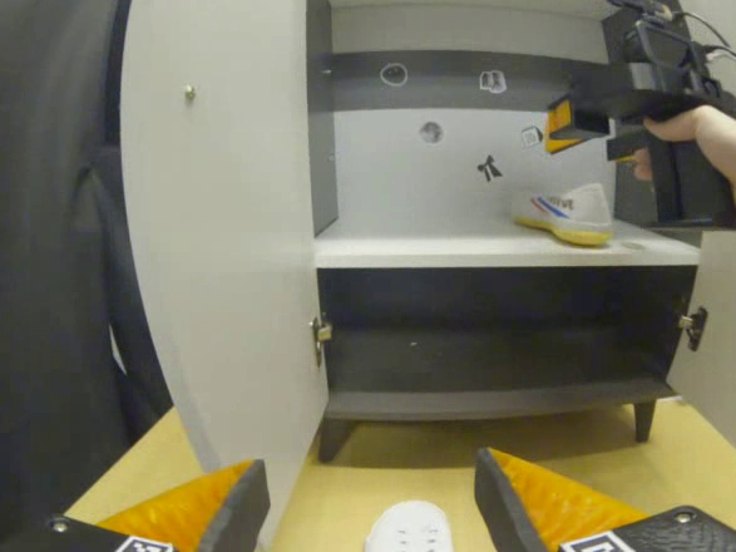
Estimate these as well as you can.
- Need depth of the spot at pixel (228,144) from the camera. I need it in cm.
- 22.7 cm
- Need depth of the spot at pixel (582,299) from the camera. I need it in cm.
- 66.0 cm
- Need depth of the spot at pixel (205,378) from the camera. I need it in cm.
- 20.1 cm
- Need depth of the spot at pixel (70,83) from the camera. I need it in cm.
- 59.2 cm
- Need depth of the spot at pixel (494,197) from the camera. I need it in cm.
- 65.7 cm
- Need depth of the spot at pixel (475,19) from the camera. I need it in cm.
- 54.8 cm
